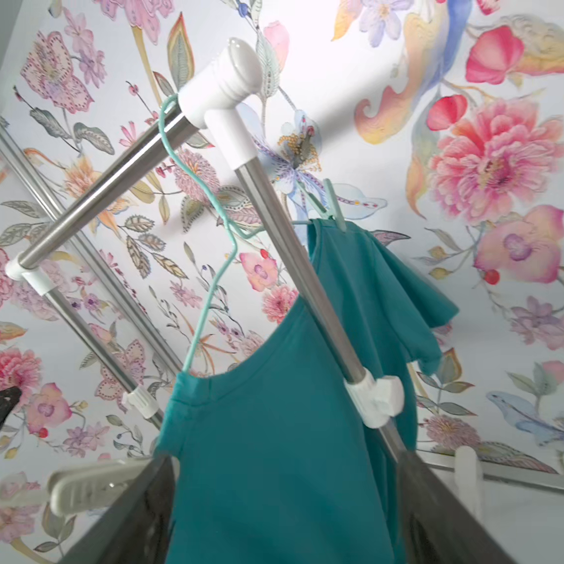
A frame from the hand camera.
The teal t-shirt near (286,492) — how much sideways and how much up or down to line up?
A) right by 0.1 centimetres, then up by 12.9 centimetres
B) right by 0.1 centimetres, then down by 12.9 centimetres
B)
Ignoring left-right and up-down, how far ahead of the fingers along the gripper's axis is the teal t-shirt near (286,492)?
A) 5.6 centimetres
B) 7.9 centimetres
B)
